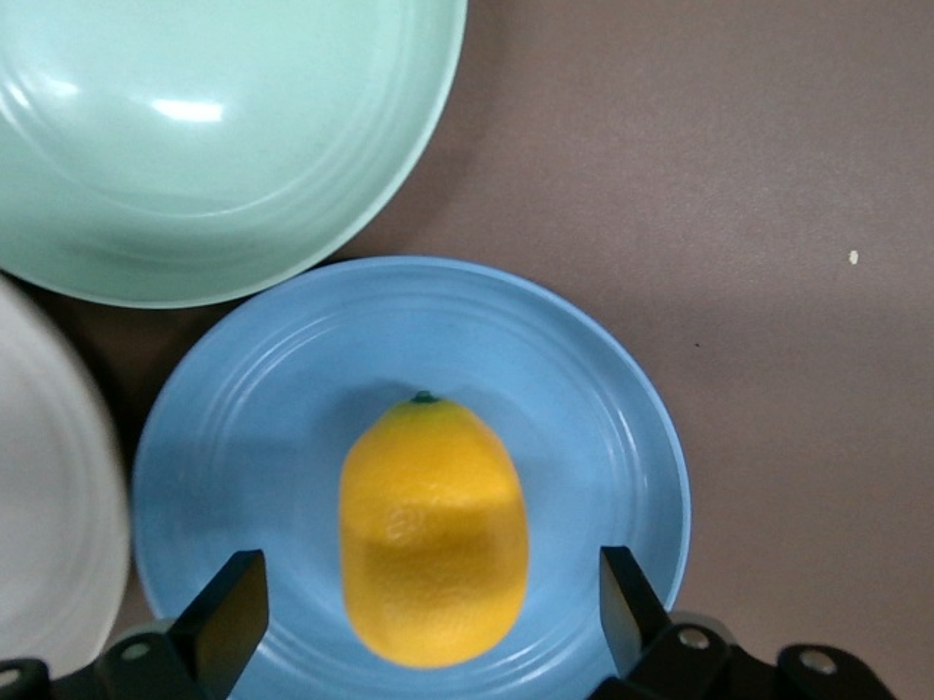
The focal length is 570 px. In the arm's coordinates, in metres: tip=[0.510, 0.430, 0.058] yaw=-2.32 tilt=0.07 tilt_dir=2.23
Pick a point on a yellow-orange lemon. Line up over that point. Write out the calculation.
Yellow-orange lemon: at (434, 533)
Going straight down, the gripper lands at: (433, 557)
Error right in the picture ≈ 0.000 m
Error up in the picture ≈ 0.008 m
Picture right, in the arm's axes = (cos(yaw), sin(yaw)) = (cos(-2.32), sin(-2.32)) = (-0.681, -0.732)
Picture up, in the arm's axes = (-sin(yaw), cos(yaw)) = (0.732, -0.681)
Move = error right × picture right + error up × picture up = 0.000 × (-0.681, -0.732) + 0.008 × (0.732, -0.681) = (0.006, -0.005) m
Goal = tip + move = (0.510, 0.430) + (0.006, -0.005) = (0.516, 0.425) m
Length of the move = √(0.006² + (-0.005)²) = 0.008 m
Lined up to begin with (within 0.02 m)? 0.008 < 0.02, so yes
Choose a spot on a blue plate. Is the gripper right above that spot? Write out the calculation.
Blue plate: at (584, 394)
Going straight down, the gripper lands at: (433, 557)
Error right in the picture ≈ 0.052 m
Error up in the picture ≈ 0.036 m
Picture right, in the arm's axes = (cos(yaw), sin(yaw)) = (cos(-2.32), sin(-2.32)) = (-0.681, -0.732)
Picture up, in the arm's axes = (-sin(yaw), cos(yaw)) = (0.732, -0.681)
Move = error right × picture right + error up × picture up = 0.052 × (-0.681, -0.732) + 0.036 × (0.732, -0.681) = (-0.009, -0.063) m
Goal = tip + move = (0.510, 0.430) + (-0.009, -0.063) = (0.501, 0.367) m
Length of the move = √((-0.009)² + (-0.063)²) = 0.064 m
Lined up (within 0.02 m)? 0.064 ≥ 0.02, so no
